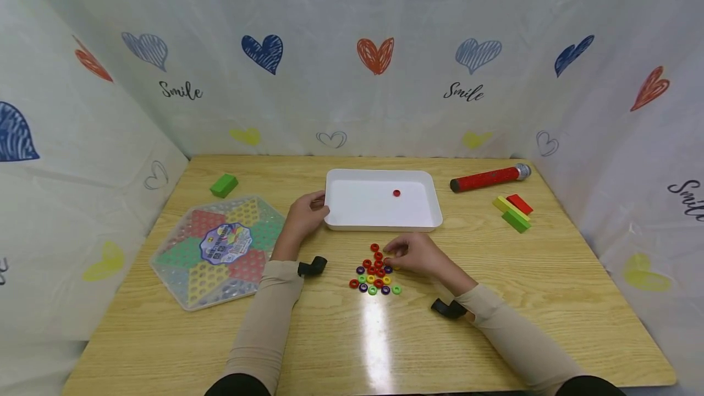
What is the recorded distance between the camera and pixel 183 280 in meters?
0.481

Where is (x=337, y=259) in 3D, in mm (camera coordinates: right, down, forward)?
(-37, 147, 545)

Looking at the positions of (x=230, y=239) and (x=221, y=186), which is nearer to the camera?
(x=230, y=239)

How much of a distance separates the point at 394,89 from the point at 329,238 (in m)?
0.394

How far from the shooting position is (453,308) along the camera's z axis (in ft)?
1.512

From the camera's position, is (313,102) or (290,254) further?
(313,102)

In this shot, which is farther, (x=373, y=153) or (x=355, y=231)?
(x=373, y=153)

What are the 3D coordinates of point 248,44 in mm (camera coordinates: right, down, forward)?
(-196, -315, 472)

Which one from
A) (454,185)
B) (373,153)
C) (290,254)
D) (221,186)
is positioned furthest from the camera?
(373,153)

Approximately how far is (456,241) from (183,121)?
0.717 meters

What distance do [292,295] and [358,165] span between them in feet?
1.362

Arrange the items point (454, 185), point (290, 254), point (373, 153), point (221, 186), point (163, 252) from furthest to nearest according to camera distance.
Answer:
point (373, 153) > point (454, 185) > point (221, 186) > point (163, 252) > point (290, 254)

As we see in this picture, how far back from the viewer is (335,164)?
2.386 feet

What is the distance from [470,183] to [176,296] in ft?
2.334

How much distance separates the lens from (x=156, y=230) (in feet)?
1.845

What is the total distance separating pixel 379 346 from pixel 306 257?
230mm

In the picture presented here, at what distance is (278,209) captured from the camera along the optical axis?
0.607m

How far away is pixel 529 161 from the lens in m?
0.769

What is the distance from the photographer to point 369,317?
1.555 ft

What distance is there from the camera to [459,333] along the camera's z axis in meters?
0.459

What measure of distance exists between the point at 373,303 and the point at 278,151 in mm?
516

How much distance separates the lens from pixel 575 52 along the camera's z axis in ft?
1.711

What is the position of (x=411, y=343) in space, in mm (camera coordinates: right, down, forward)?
(100, 284, 450)
